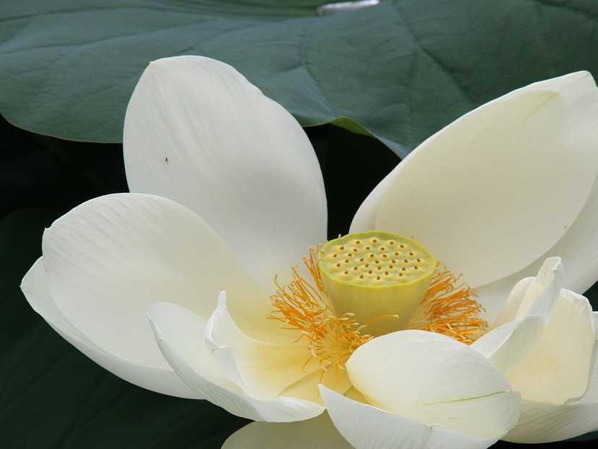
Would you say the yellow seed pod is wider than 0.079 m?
no
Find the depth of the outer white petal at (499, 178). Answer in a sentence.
The camera sees the outer white petal at (499, 178) at a depth of 0.399 m.
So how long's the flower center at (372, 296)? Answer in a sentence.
The length of the flower center at (372, 296) is about 0.063 m.
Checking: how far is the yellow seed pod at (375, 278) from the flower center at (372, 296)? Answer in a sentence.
The real-world distance between the yellow seed pod at (375, 278) and the flower center at (372, 296) is approximately 0.007 m.
